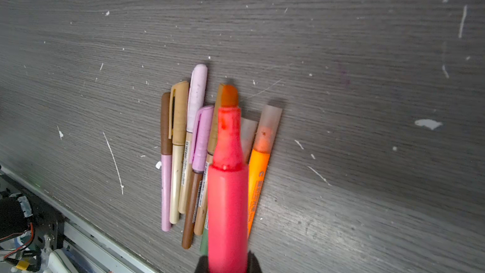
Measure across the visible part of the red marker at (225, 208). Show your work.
Actual size ≈ 1.3 cm
Endpoints: (208, 208), (247, 208)
Apparent size = 247 - 208 = 39 px
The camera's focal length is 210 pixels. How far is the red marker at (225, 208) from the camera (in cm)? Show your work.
Depth = focal length × actual size / apparent size = 210 × 1.3 / 39 = 7.0 cm
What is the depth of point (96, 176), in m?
0.286
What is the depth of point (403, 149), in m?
0.141
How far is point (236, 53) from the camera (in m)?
0.186
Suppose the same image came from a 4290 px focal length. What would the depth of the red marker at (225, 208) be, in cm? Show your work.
Depth = focal length × actual size / apparent size = 4290 × 1.3 / 39 = 143.0 cm
